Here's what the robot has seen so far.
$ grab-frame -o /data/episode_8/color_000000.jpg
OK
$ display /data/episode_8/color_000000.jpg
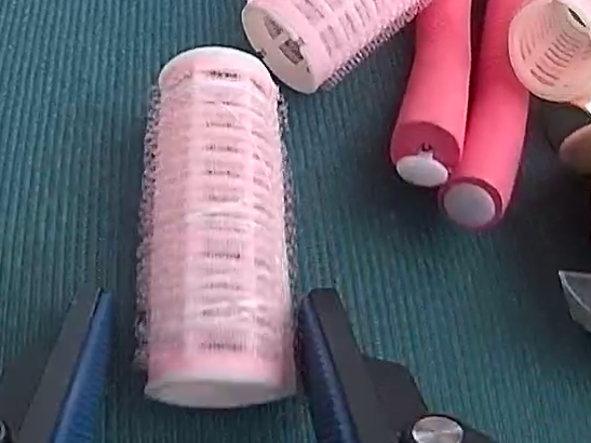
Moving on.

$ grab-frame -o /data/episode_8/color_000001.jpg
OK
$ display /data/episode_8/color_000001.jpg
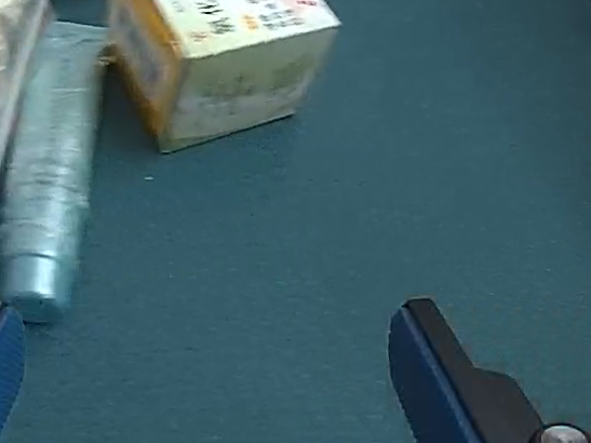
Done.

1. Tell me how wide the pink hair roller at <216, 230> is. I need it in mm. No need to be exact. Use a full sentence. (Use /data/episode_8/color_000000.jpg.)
The true width of the pink hair roller at <216, 230> is 29 mm.
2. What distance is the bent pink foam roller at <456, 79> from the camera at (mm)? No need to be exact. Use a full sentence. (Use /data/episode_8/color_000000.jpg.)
The bent pink foam roller at <456, 79> is at a depth of 147 mm.
